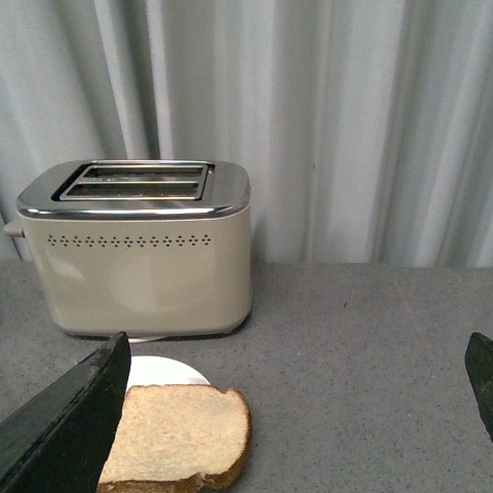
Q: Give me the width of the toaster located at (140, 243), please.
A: roughly 0.238 m
